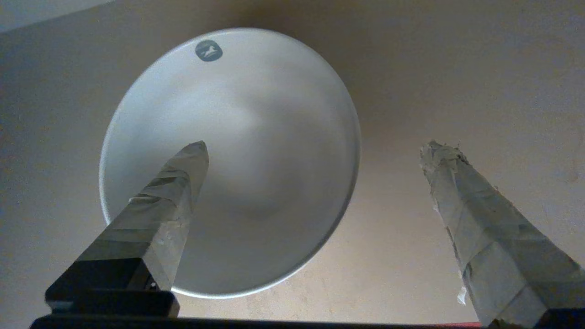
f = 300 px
Input: How far back from the lens is the spot at pixel (219, 99), in mm?
Output: 161 mm
Input: How far does the camera sit from the spot at pixel (26, 291), in mm?
Output: 197 mm
Input: How far is the spot at pixel (496, 99) located from the spot at pixel (309, 308), in mm?
Output: 153 mm
Input: Find how much deeper the spot at pixel (367, 38) is than the spot at pixel (348, 118) in this image. Answer in mm.
Output: 63 mm
Input: Tell me the distance between the camera and the spot at pixel (309, 308). Answer in mm.
Output: 157 mm
Input: does the spot at pixel (496, 99) sit further than 240 mm away from the lens
Write 1 for yes and 0 for no.
Output: 0
Input: Tell me the distance from the viewpoint to the spot at pixel (384, 20). Answer in mm.
Output: 185 mm
